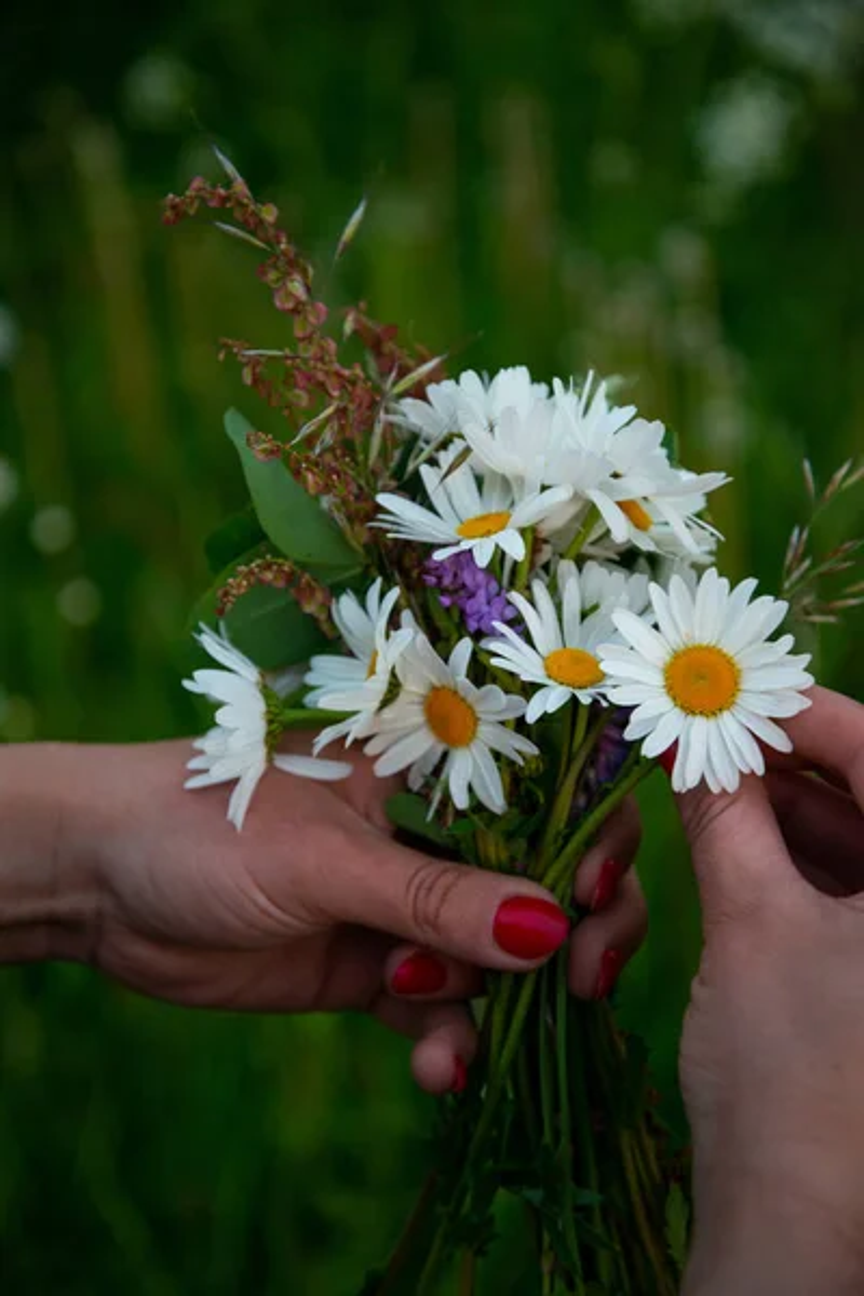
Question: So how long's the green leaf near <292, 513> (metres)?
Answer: around 0.054 metres

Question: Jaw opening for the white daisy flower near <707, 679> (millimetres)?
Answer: around 55 millimetres

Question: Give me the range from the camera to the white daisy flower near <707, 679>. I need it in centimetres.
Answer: around 60.5 centimetres

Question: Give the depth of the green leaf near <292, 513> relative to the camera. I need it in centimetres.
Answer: around 64.8 centimetres

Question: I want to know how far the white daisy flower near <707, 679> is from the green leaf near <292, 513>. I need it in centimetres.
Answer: around 12.4 centimetres

